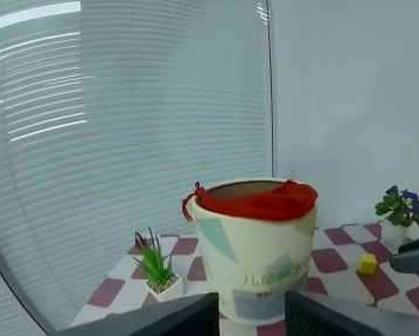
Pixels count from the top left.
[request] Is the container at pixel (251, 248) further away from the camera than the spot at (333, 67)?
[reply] No
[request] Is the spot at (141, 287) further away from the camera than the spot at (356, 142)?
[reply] No
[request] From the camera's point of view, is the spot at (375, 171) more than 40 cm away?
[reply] Yes
